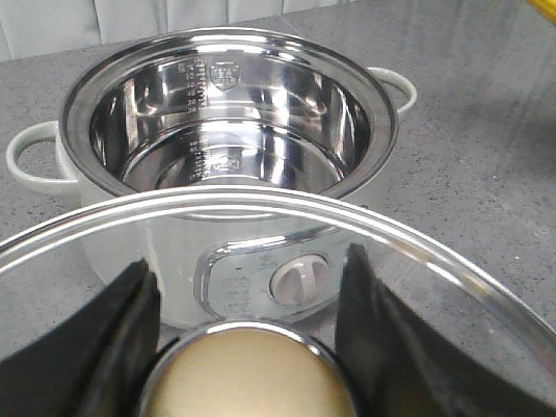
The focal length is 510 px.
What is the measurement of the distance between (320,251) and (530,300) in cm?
21.8

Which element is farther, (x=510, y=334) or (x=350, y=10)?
(x=350, y=10)

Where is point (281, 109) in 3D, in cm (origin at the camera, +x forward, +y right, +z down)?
(45.8, 0.3, -8.9)

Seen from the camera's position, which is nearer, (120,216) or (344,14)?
(120,216)

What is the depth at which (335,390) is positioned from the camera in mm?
95

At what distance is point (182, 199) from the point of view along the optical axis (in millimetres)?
185

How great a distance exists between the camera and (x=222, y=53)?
17.37 inches

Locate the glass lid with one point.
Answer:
[239,307]

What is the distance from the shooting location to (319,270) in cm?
31.1

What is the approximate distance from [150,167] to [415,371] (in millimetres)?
385

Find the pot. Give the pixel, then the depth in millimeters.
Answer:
(222,161), 465 millimeters

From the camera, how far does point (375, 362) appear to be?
99mm

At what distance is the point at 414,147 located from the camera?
0.560m

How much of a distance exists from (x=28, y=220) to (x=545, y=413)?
1.509 feet

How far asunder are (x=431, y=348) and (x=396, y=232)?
9.2 centimetres

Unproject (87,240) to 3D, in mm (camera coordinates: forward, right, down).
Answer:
(169, -64, 11)

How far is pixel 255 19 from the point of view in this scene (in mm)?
777

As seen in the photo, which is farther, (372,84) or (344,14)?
(344,14)

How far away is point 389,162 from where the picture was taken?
12.77 inches
